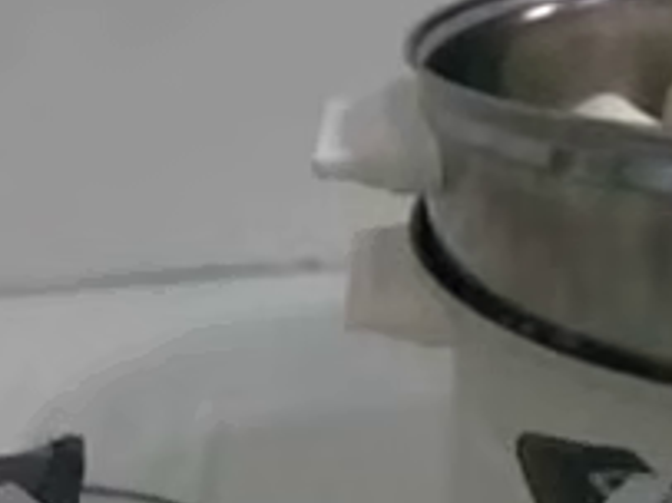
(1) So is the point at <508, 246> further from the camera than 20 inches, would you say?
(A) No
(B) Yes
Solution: A
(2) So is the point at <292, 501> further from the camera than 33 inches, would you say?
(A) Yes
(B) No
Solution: B
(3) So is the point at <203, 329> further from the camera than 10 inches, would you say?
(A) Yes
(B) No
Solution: A
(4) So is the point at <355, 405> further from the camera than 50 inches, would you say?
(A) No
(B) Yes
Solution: A
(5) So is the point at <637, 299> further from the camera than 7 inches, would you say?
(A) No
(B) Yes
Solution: B
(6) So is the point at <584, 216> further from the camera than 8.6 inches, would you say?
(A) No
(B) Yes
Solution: B
